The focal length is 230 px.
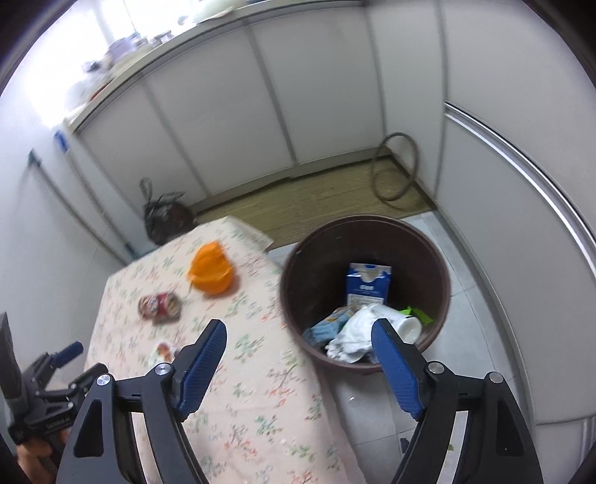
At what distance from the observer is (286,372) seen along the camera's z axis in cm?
29.3

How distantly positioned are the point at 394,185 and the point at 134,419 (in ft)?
3.530

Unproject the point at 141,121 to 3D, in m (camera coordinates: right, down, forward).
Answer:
(-0.592, -0.522, 0.582)

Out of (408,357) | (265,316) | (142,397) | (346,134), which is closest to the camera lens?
(142,397)

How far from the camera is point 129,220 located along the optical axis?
85.0 cm

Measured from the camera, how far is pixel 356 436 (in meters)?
0.400

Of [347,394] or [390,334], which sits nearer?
[390,334]

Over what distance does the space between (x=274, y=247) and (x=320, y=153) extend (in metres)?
0.444

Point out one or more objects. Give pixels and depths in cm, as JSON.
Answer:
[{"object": "brown bin", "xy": [367, 238], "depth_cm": 41.8}]

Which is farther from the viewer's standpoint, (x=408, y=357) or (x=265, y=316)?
(x=265, y=316)

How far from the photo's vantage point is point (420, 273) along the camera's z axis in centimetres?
36.6

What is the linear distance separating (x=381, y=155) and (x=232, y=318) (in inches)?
36.81

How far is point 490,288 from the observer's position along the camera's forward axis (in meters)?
0.433

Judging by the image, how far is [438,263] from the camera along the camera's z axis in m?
0.302

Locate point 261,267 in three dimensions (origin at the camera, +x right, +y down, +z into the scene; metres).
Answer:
(-0.070, 0.013, 0.414)

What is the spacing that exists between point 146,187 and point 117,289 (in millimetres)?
442

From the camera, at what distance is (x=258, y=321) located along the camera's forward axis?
1.158 ft

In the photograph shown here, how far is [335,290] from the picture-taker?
1.666 ft
